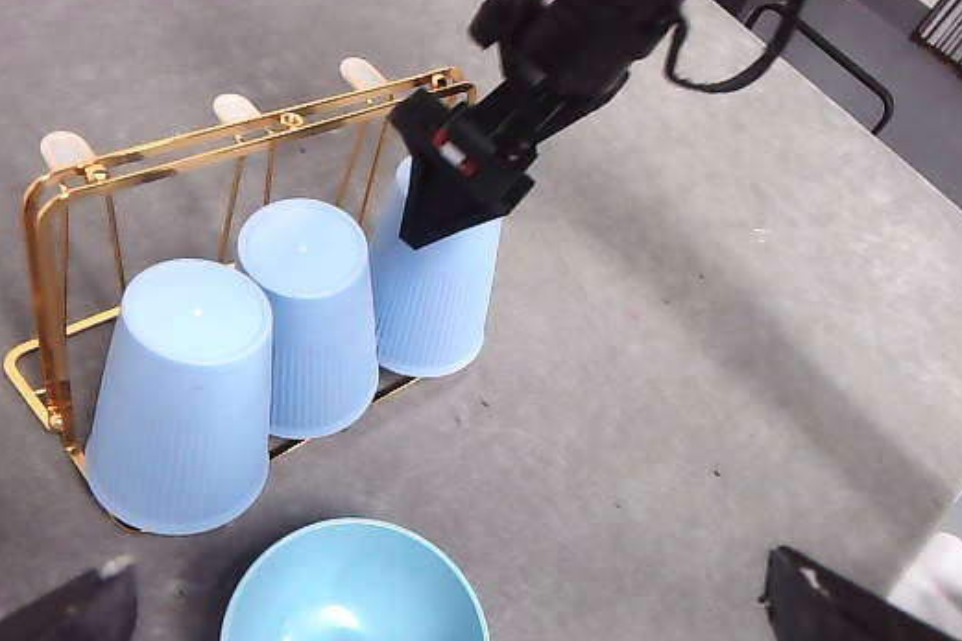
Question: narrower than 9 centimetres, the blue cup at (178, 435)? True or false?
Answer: True.

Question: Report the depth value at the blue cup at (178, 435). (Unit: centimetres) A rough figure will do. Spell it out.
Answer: Thirty-five centimetres.

